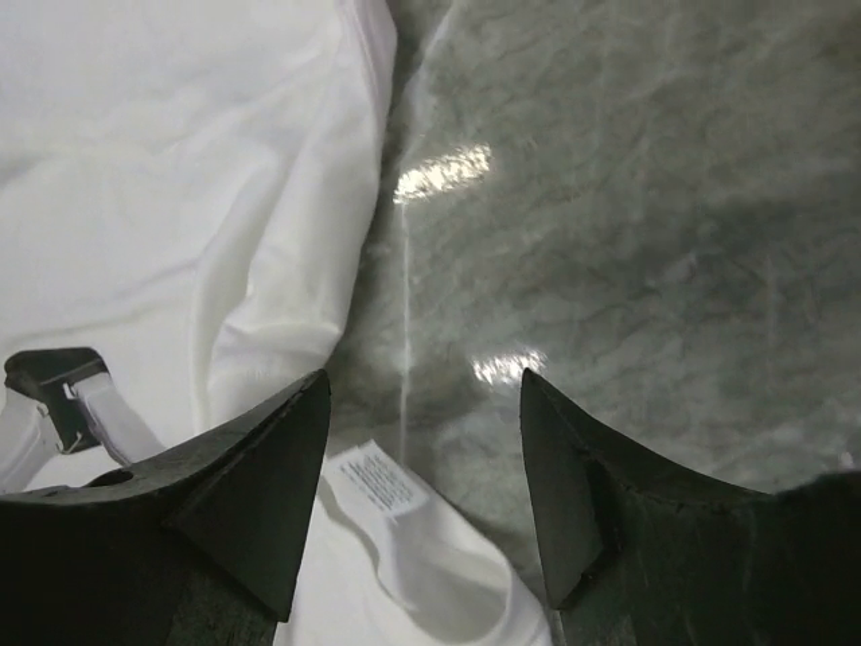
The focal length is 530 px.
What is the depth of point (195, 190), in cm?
21.7
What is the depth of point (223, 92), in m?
0.200
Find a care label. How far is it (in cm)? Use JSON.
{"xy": [366, 467], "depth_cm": 17.7}
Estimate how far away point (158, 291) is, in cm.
24.0
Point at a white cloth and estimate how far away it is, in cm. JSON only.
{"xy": [193, 141], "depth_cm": 21.1}
